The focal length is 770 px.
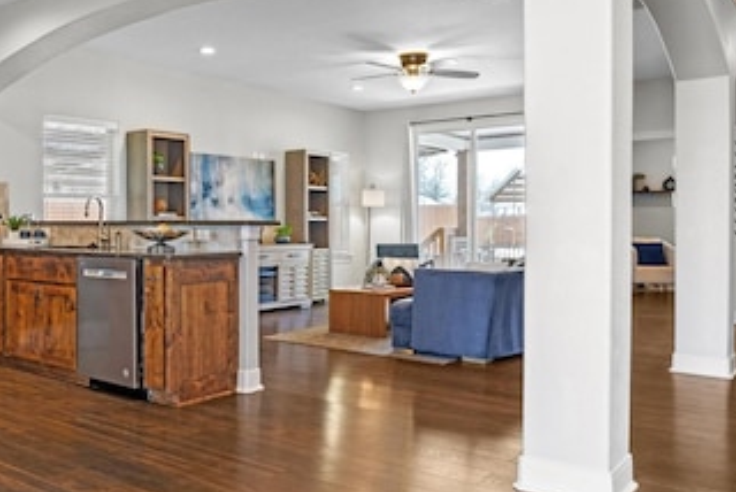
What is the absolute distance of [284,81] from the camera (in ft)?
30.0

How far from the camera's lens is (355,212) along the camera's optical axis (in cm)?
1147

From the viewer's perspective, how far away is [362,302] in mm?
7077

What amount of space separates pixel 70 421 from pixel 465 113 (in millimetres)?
8032

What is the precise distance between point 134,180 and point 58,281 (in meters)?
2.87

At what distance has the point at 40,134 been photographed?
22.4 feet

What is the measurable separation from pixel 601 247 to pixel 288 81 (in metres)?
6.62

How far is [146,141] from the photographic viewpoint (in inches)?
301

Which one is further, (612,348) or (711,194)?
(711,194)

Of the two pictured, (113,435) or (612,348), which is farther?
(113,435)

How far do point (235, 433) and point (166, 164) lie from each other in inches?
191

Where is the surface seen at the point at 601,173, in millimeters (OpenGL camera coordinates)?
(882, 284, -3124)

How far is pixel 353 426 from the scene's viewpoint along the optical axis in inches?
161

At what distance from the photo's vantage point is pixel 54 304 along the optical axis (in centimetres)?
505

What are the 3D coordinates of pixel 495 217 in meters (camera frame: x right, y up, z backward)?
(1.75, 0.42, -11.26)

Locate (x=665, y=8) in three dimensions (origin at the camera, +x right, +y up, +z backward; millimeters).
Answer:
(1754, 1434, -4877)

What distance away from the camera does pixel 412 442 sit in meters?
3.86

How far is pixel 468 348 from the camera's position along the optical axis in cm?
605

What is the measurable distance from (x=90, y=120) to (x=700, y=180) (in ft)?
17.5

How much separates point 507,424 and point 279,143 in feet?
21.3

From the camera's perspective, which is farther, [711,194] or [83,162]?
[83,162]

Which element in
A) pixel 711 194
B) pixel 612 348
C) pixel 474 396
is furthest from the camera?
pixel 711 194

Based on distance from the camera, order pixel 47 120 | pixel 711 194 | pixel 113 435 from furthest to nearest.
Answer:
pixel 47 120
pixel 711 194
pixel 113 435
